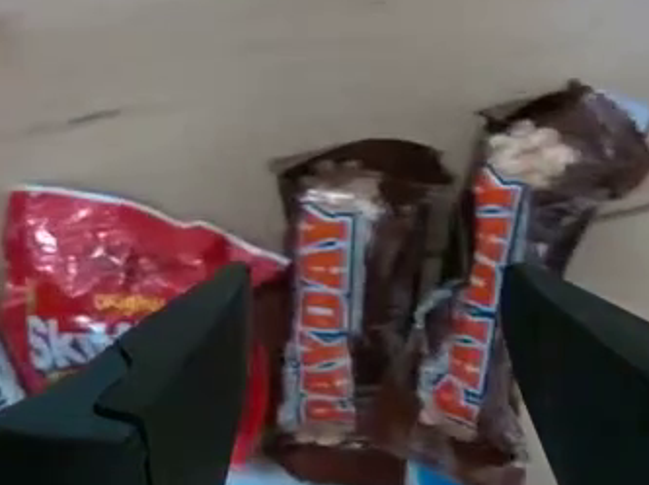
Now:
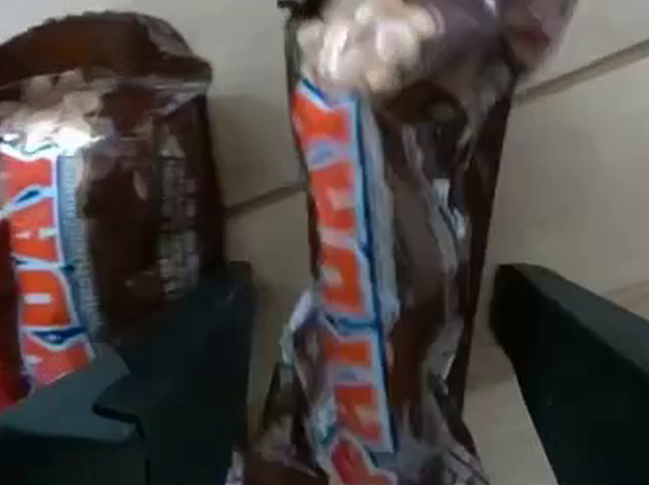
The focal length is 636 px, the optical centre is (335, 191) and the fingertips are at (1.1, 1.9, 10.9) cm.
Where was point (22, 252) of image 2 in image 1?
[315, 280]
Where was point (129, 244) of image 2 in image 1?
[383, 282]
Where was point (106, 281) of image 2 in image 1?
[368, 304]
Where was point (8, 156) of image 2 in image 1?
[312, 215]
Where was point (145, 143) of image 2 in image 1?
[408, 221]
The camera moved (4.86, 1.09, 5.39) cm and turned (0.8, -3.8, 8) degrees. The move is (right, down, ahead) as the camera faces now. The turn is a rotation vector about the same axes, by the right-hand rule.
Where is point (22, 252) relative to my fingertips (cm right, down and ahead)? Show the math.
Match in image 1: (315, 280)
Lens distortion: small
Corrected for the turn = (315, 280) rotated by (-0.8, 3.8, -8) degrees = (370, 288)
Shift in x = 370 − 22 = 348 px
Pixels from centre = 370 − 335 = 35 px
Depth = (focal length × move right − pixels from centre × move ahead) / shift = (636 × 4.86 − 35 × 5.39) / 348 = (3090.96 − 188.65) / 348 = 2902.31 / 348 = 8.3 cm
Right of the camera = (x − centre x) × depth / focal length = (22 − 335) × 8.3 / 636 = -4.1 cm
Down from the camera = (y − centre y) × depth / focal length = (252 − 191) × 8.3 / 636 = 0.8 cm
Offset = (right, down, depth) − fingertips = (-4.1, 0.8, 8.3) − (1.1, 1.9, 10.9) = (-5.2, -1.1, -2.6) cm
Between the fingers? no
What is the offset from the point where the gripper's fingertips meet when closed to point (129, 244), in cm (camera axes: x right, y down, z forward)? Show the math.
Match in image 1: (383, 282)
Lens distortion: small
Corrected for the turn = (383, 282) rotated by (-0.8, 3.8, -8) degrees = (439, 281)
Shift in x = 439 − 129 = 310 px
Pixels from centre = 439 − 335 = 104 px
Depth = (focal length × move right − pixels from centre × move ahead) / shift = (636 × 4.86 − 104 × 5.39) / 310 = (3090.96 − 560.56) / 310 = 2530.4 / 310 = 8.2 cm
Right of the camera = (x − centre x) × depth / focal length = (129 − 335) × 8.2 / 636 = -2.7 cm
Down from the camera = (y − centre y) × depth / focal length = (244 − 191) × 8.2 / 636 = 0.7 cm
Offset = (right, down, depth) − fingertips = (-2.7, 0.7, 8.2) − (1.1, 1.9, 10.9) = (-3.8, -1.2, -2.7) cm
Between the fingers? no
